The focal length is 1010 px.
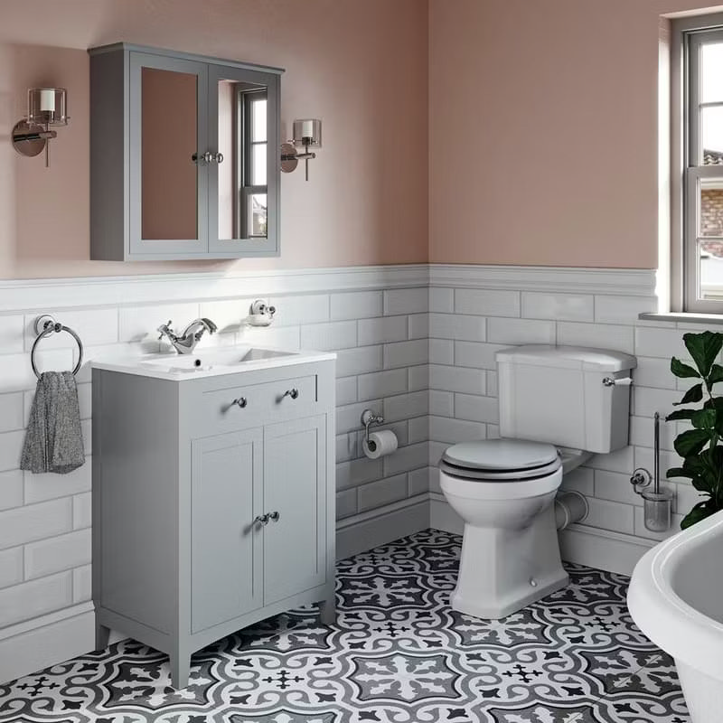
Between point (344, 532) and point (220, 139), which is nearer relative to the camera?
point (220, 139)

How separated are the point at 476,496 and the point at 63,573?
4.71 ft

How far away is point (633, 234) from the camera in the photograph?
4.02m

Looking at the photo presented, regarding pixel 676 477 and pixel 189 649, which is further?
pixel 676 477

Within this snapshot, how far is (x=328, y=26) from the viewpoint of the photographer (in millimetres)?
4066

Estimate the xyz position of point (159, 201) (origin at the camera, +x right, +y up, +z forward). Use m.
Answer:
(-0.66, 0.52, 3.30)

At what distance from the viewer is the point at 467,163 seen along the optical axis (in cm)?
451

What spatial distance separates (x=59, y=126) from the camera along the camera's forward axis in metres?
3.16

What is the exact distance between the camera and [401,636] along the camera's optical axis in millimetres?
3479

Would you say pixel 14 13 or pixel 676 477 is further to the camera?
pixel 676 477

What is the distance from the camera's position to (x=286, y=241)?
13.0 feet

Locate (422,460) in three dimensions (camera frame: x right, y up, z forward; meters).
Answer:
(0.28, -0.46, 4.70)

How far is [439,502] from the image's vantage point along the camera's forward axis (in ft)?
15.5

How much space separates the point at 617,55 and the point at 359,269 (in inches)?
53.0

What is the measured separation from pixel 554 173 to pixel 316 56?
1097 millimetres

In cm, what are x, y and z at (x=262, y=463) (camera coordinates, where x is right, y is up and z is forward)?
(-32, -33, 328)

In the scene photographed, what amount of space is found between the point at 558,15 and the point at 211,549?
2592mm

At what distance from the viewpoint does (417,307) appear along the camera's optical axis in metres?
4.61

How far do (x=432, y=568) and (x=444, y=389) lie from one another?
87cm

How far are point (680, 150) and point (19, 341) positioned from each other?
260 cm

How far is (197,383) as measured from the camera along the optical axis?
3.04m
